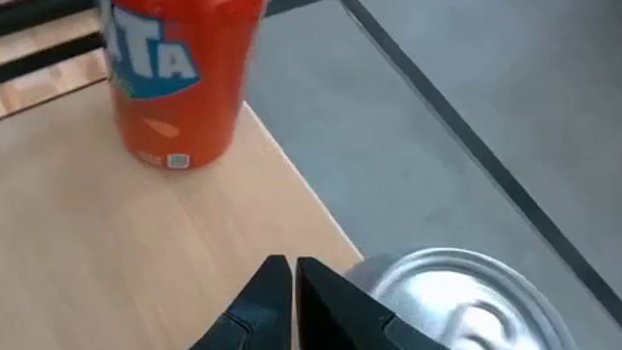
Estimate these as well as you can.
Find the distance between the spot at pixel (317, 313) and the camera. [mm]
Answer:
~84 mm
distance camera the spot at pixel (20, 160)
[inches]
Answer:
~8.7 in
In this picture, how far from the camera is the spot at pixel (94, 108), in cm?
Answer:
~24.8 cm
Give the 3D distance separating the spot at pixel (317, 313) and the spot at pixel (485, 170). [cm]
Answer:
~164.5 cm
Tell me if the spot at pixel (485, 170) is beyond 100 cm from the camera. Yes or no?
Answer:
Yes
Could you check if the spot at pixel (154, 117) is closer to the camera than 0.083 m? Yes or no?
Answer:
No
